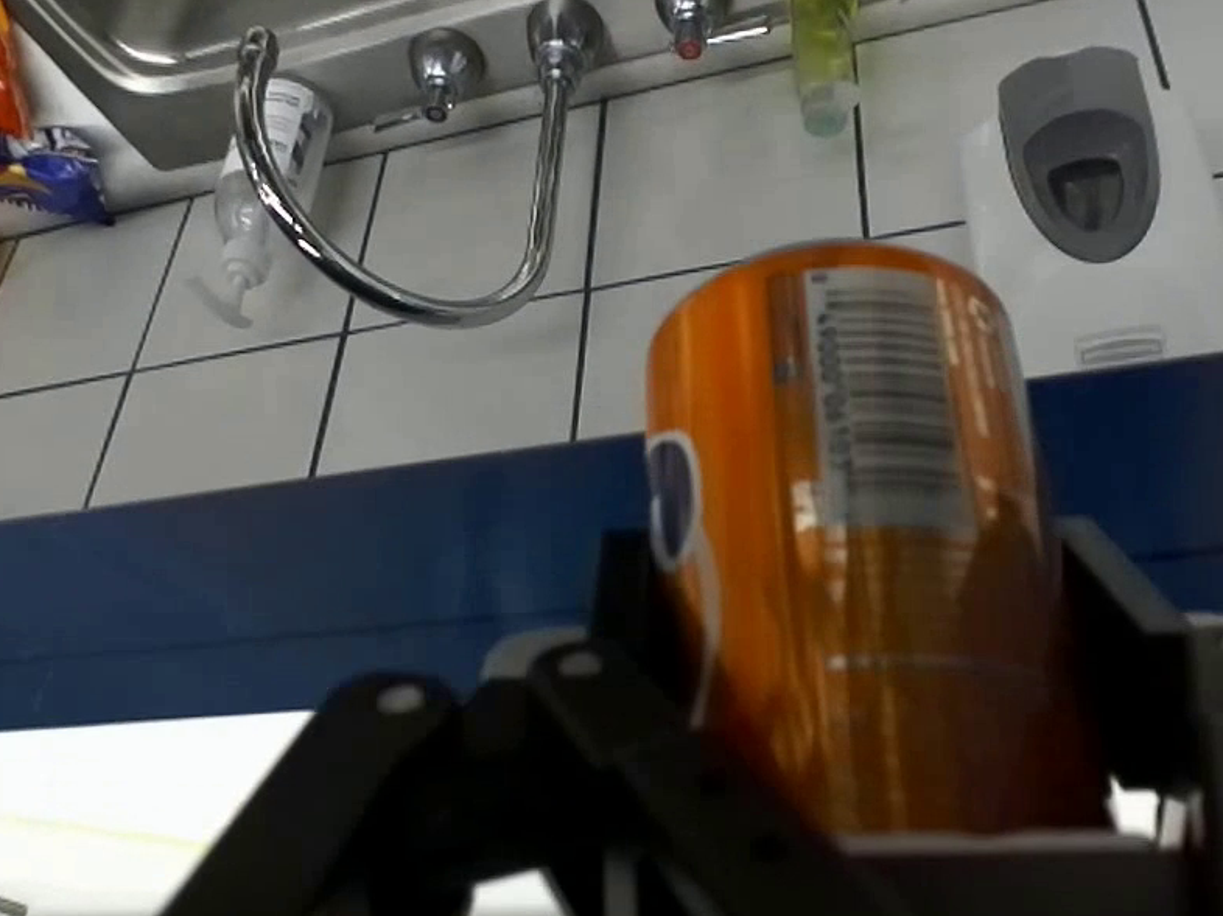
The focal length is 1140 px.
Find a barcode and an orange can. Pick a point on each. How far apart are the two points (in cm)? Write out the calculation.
Barcode: at (889, 398), depth ≈ 14.4 cm
Orange can: at (865, 538), depth ≈ 13.6 cm
Gap across the image ≈ 1.8 cm
Depth gap = 14.4 − 13.6 = 0.8 cm
Straight-line distance = √(gap across the image² + depth gap²) = √(1.8² + 0.8²) = 2.0 cm
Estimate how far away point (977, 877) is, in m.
0.091
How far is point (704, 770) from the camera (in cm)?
9.6
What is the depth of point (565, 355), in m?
0.808
